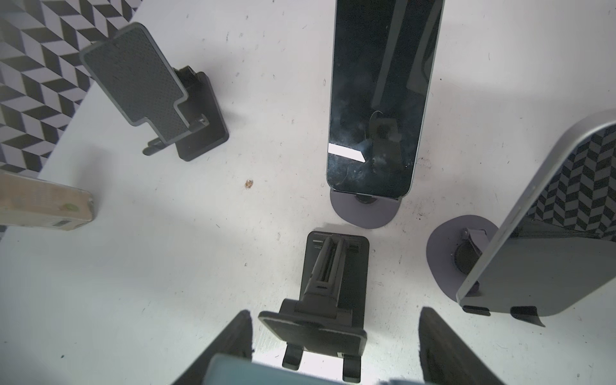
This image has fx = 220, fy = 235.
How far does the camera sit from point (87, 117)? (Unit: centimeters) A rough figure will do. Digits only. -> 33
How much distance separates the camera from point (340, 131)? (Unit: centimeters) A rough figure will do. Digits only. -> 16
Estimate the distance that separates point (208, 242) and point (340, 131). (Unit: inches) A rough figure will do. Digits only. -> 8
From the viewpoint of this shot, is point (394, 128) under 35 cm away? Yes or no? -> Yes
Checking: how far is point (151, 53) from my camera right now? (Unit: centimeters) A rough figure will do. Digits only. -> 21
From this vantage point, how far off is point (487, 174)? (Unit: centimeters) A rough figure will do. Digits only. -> 24
